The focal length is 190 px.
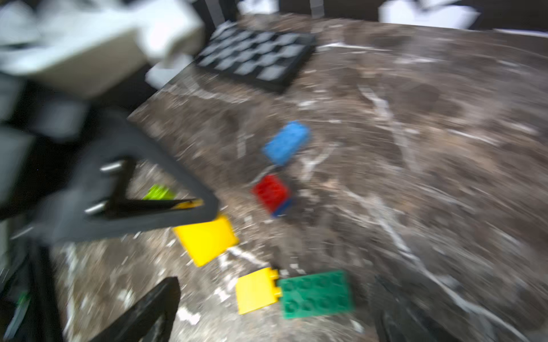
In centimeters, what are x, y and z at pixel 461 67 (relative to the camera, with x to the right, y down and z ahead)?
(28.3, -15.0, 28.5)

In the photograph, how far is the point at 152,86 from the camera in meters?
0.534

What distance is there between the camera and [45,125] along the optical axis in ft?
0.241

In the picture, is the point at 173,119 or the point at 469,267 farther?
the point at 173,119

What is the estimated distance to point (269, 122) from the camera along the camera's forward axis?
33.8 centimetres

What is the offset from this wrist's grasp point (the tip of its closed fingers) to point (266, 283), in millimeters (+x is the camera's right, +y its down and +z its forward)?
(-6, 55, 106)

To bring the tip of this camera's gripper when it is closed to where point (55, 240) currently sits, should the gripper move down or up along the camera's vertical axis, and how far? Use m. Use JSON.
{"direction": "up", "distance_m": 0.021}

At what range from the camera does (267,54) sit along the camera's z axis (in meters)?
0.392

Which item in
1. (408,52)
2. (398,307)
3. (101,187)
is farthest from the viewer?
(408,52)

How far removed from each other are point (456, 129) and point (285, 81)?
0.258 m

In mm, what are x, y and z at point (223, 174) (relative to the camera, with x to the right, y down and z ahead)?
(-76, -1, 310)

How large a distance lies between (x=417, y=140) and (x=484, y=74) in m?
0.143

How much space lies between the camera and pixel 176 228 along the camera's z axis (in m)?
0.134

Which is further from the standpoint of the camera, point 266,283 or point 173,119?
point 173,119

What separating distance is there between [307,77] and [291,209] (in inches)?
9.98

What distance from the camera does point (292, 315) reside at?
0.179m

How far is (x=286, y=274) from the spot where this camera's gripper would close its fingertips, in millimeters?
133

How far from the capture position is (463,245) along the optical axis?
0.609 feet

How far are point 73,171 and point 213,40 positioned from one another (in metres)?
0.518

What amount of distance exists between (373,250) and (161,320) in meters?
0.199

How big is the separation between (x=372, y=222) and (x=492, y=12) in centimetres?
39.0

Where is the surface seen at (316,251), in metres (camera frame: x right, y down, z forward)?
(0.052, 0.081, 0.219)

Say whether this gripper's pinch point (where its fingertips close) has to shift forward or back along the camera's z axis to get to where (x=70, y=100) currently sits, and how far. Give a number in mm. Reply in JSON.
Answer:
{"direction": "back", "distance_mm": 19}

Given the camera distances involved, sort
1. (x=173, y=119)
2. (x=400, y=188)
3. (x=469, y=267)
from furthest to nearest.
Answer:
(x=173, y=119), (x=400, y=188), (x=469, y=267)

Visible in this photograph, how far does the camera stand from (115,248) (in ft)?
0.974

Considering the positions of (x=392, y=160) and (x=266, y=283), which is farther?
(x=392, y=160)

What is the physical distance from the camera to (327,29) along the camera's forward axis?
1.410 ft
